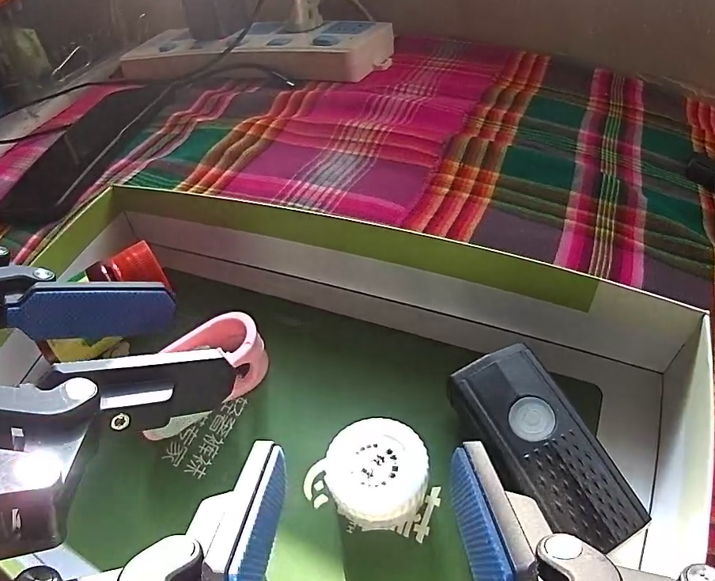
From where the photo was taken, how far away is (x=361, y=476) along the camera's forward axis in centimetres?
11.7

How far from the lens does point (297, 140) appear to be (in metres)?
0.268

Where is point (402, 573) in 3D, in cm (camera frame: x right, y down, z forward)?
(1.2, 7.5, 11.3)

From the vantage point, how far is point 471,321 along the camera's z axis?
0.529ft

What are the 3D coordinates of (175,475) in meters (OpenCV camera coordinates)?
(-0.058, 0.057, 0.138)

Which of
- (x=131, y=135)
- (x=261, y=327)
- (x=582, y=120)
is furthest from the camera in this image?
(x=131, y=135)

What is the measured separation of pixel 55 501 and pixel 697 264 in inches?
9.40

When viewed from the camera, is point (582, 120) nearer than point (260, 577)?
No

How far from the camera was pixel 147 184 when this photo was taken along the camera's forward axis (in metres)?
0.255

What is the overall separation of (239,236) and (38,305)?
0.270 ft

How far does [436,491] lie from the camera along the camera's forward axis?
128 millimetres

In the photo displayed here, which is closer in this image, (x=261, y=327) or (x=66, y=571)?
(x=66, y=571)

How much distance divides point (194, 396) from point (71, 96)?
0.459 meters

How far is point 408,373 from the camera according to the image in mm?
156

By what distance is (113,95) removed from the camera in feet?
1.160

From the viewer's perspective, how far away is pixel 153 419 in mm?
109

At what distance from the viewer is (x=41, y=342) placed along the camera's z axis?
0.141 meters

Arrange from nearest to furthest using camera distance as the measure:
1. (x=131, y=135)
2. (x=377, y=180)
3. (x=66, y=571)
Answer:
(x=66, y=571) → (x=377, y=180) → (x=131, y=135)

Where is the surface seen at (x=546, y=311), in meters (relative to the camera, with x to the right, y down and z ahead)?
(0.060, 0.006, 0.146)

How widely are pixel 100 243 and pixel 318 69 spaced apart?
202 mm

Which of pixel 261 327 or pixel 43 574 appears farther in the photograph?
pixel 261 327

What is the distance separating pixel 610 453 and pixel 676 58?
1.072ft

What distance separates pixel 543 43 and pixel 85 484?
16.22 inches
